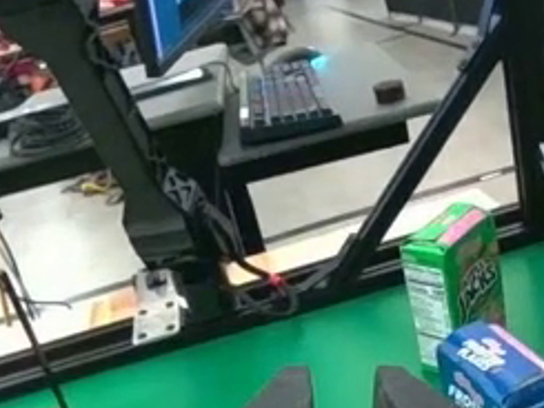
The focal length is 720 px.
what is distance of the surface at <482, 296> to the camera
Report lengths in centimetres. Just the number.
57.1
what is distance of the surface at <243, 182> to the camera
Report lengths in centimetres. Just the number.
113.8
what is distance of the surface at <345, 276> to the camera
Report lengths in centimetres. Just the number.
73.7
